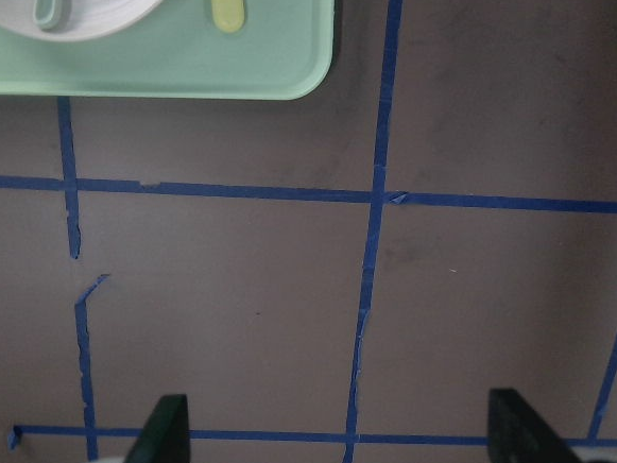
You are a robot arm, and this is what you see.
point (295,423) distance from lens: 46.4 centimeters
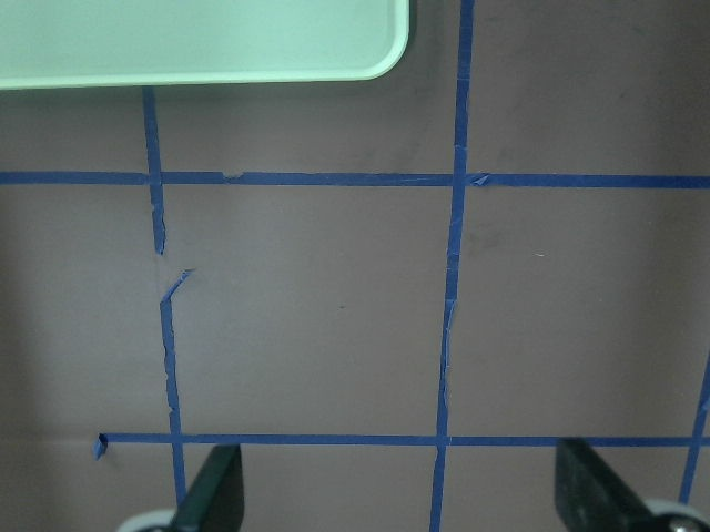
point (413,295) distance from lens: 43.7 centimeters
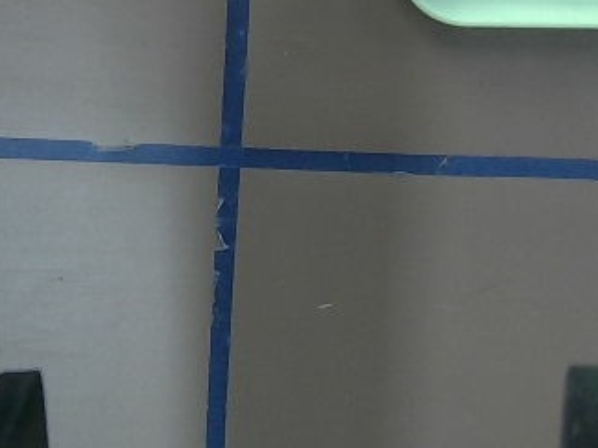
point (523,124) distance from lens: 40.1 centimeters
